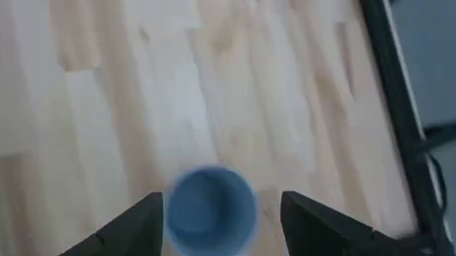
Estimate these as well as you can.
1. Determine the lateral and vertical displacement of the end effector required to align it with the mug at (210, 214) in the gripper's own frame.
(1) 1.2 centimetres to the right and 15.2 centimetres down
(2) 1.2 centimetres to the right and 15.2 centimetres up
1
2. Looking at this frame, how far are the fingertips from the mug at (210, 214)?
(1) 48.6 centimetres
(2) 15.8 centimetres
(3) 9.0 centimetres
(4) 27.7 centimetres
4
